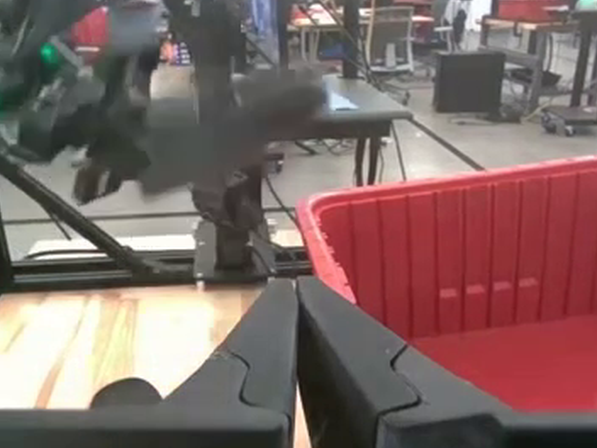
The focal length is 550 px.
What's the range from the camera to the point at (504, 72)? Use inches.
198.1 inches.
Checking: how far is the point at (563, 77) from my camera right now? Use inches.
199.9 inches.
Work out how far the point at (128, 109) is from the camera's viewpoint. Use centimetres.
48.1 centimetres.
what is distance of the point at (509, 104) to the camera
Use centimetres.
512.9 centimetres.
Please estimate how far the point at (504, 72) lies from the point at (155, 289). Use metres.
4.891 metres.
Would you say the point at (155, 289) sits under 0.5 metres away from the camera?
Nope.
